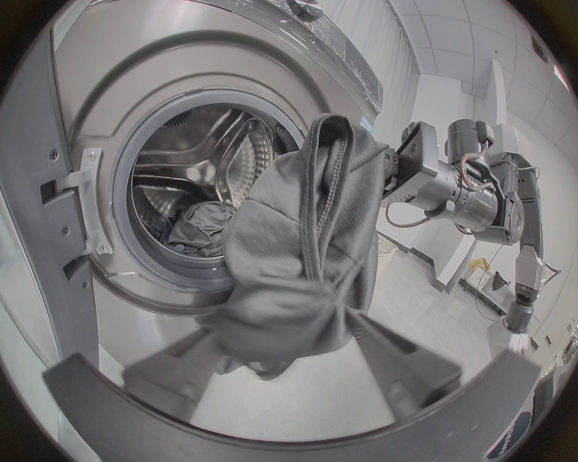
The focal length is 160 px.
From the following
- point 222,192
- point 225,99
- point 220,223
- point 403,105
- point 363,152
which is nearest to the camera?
point 363,152

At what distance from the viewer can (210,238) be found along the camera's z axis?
13.19 inches

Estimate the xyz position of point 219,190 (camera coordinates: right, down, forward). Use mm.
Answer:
(-217, -126, 461)

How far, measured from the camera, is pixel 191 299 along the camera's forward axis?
245 mm

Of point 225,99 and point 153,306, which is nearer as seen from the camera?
point 225,99

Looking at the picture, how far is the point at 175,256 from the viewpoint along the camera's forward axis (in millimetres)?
255

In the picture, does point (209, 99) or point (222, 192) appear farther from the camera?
point (222, 192)

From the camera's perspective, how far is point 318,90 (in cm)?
19.2

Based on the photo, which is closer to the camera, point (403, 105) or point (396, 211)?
point (403, 105)

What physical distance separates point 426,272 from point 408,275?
0.51 m

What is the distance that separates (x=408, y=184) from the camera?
0.357ft

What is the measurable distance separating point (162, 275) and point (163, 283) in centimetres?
1.4

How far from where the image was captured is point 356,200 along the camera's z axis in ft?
0.35

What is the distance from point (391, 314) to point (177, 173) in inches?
46.95

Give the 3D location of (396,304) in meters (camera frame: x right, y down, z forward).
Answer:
(0.713, 0.488, 0.848)

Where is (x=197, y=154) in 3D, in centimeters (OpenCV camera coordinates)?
(-25.3, -21.2, 36.9)

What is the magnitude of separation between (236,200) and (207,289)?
0.35 meters

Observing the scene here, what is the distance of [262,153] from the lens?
51.6cm

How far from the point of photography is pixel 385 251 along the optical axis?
795mm

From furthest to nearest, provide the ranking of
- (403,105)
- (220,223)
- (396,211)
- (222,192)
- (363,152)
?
(396,211), (403,105), (222,192), (220,223), (363,152)

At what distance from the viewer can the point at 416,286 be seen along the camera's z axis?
3.741ft

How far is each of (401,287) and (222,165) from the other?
144.1 centimetres

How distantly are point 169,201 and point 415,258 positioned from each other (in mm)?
2717
